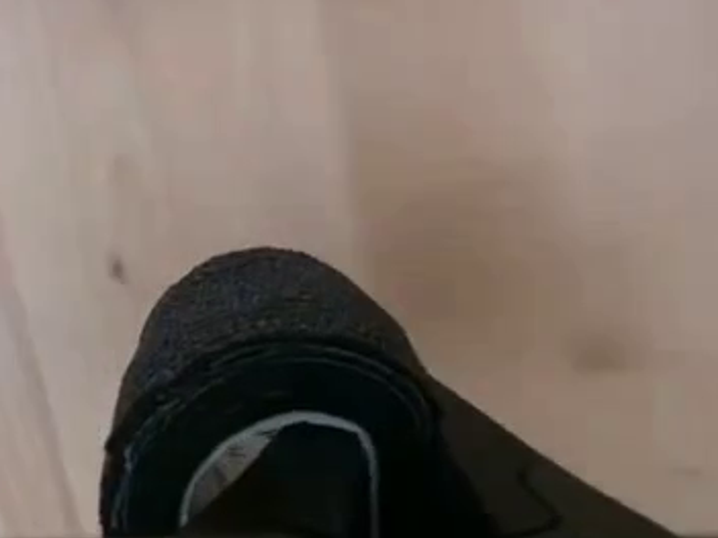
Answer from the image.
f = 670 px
Q: Tell me the distance from the viewpoint to the black tape roll located at (254, 342).
A: 81 mm
Q: Tell me the distance from the viewpoint to the point at (131, 487).
A: 78 mm
Q: Tell me the distance from the viewpoint to the point at (665, 252).
A: 156 mm
Q: Tell me the distance from the viewpoint to the point at (643, 491).
A: 163 mm
Q: Tell me the distance from the viewpoint to the point at (708, 84).
A: 151 mm
Q: Tell me the distance from the viewpoint to the point at (694, 172).
A: 154 mm
